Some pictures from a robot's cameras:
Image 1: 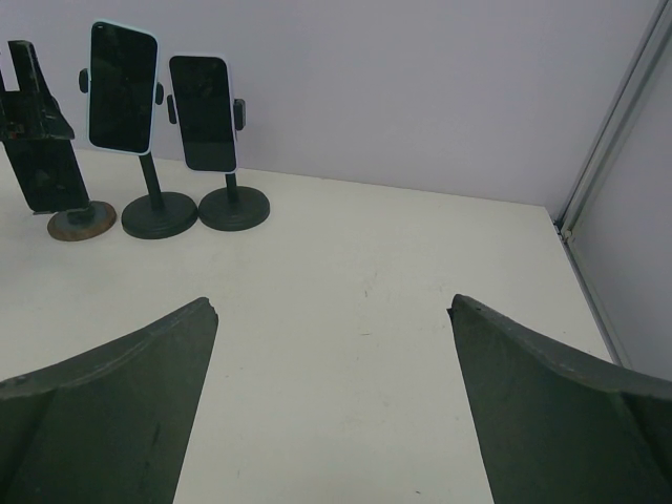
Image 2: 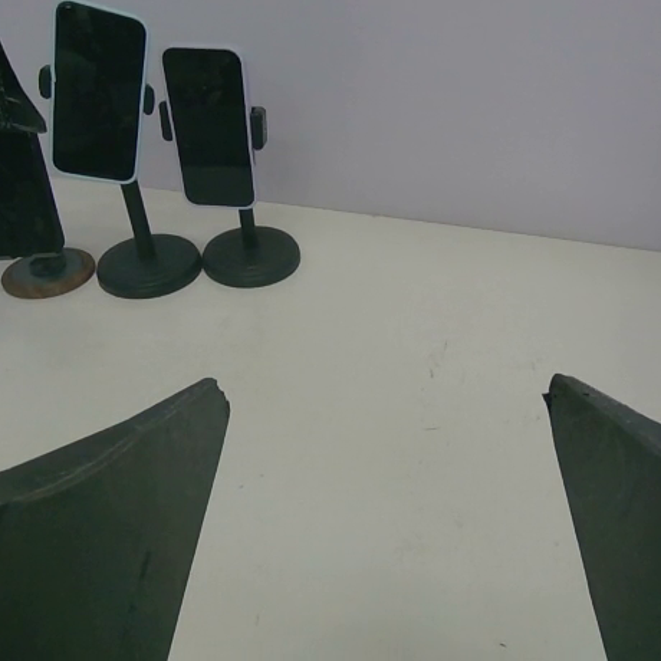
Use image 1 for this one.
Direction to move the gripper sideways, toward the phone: left.
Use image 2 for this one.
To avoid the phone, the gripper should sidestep right.
